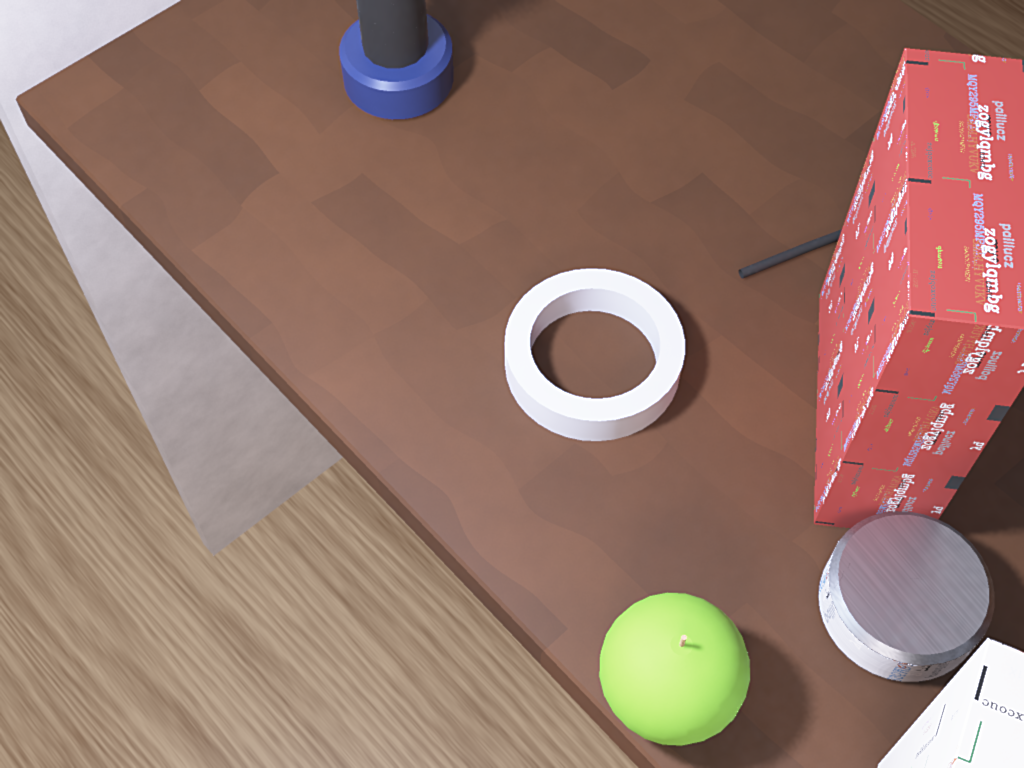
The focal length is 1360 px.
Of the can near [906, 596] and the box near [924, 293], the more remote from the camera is the can.
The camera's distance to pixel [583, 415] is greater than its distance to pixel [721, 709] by 0.114 meters.
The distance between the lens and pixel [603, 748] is 1.450 meters.
